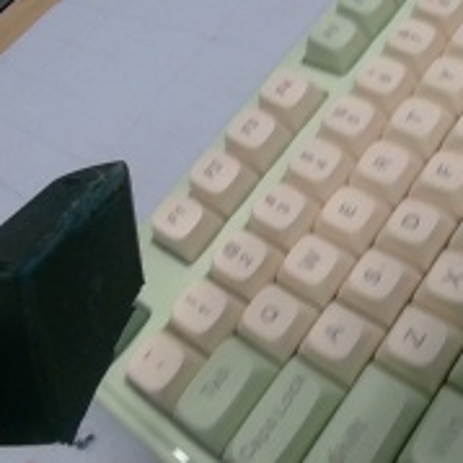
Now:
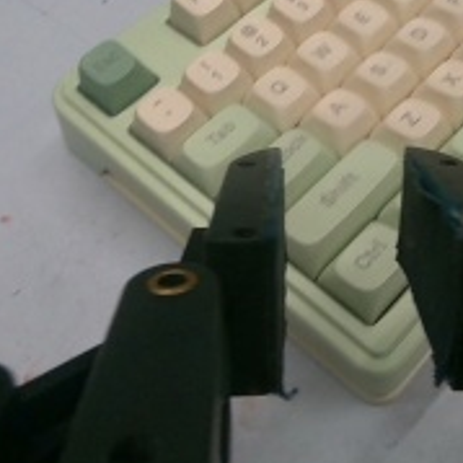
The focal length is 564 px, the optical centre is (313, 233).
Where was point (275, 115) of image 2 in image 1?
[270, 347]
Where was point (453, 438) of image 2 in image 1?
out of view
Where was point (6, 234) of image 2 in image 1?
out of view
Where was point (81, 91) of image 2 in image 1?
hidden
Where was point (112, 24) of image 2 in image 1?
hidden
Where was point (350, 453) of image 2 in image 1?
out of view
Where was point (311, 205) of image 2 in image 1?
out of view
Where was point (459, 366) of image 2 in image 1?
on the gripper
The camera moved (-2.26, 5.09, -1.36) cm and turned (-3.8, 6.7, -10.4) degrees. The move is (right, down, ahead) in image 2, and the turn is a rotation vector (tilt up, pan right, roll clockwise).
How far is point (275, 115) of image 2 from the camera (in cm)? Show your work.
In image 1: (270, 347)
Lens distortion: small
Without the rotation = (270, 347) rotated by (3.8, -6.7, 10.4) degrees = (187, 295)
Shift in y = 295 − 115 = 180 px
Pixels from centre = 295 − 233 = 62 px
Depth = (focal length × move down − pixels from centre × move ahead) / shift = (564 × 5.09 − 62 × (-1.36)) / 180 = (2870.76 − (-84.32)) / 180 = 2955.08 / 180 = 16.4 cm
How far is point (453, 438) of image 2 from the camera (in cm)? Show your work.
In image 1: out of view, so can't triangulate
Estimated depth ≈ 14.1 cm
